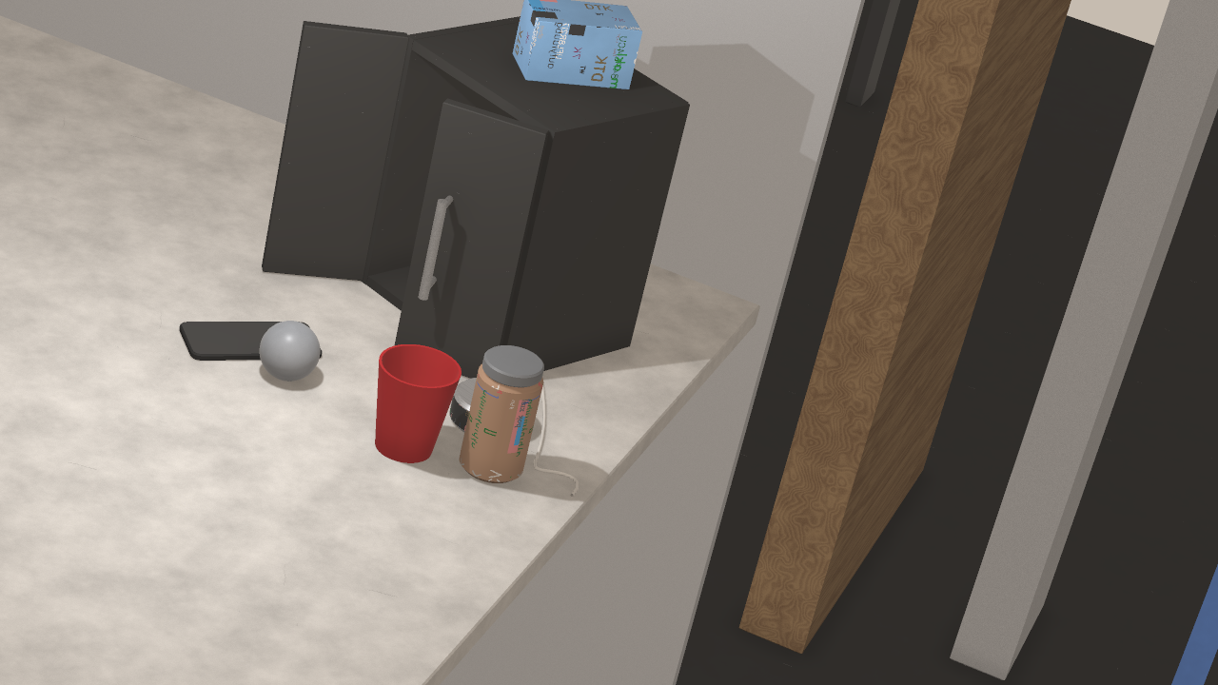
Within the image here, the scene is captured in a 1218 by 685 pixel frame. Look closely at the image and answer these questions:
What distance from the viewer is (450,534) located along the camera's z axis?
2.824 meters

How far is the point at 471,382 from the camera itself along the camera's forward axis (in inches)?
119.31

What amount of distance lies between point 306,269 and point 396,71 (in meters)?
0.273

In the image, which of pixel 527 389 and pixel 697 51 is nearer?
pixel 527 389

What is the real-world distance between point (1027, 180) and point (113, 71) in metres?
3.169

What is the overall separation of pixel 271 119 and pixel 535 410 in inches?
33.77

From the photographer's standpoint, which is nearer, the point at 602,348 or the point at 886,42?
the point at 602,348

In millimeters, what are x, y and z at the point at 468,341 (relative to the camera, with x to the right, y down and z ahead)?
(-158, -2, 3085)

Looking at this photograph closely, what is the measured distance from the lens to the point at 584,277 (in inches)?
123.02

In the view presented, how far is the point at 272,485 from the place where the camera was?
2.832 metres

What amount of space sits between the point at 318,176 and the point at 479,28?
0.253 m

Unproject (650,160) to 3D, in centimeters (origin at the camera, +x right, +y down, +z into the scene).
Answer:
(4.7, -20.7, 310.2)

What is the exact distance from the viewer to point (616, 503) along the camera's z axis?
3.674m

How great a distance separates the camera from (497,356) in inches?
113.60

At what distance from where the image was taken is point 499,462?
2.907 meters

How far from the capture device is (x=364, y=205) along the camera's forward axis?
3.199 metres

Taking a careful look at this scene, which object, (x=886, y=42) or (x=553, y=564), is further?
(x=886, y=42)
